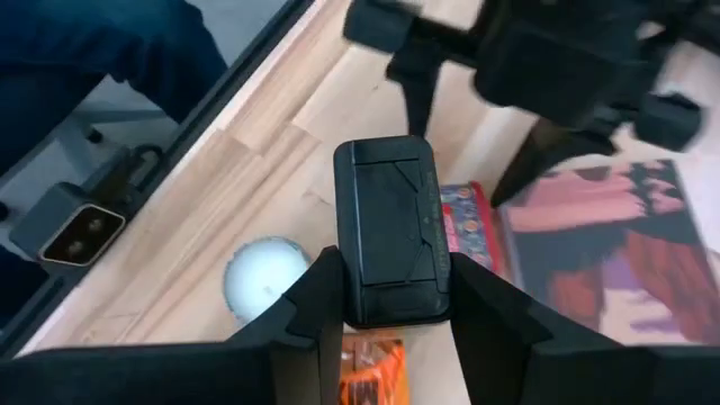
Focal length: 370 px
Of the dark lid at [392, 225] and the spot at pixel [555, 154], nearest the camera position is the dark lid at [392, 225].
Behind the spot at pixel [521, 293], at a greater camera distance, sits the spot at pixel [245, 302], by 16cm.
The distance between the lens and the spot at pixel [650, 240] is 28cm.
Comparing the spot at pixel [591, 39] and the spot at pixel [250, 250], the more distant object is the spot at pixel [250, 250].
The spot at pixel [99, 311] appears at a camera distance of 26cm.
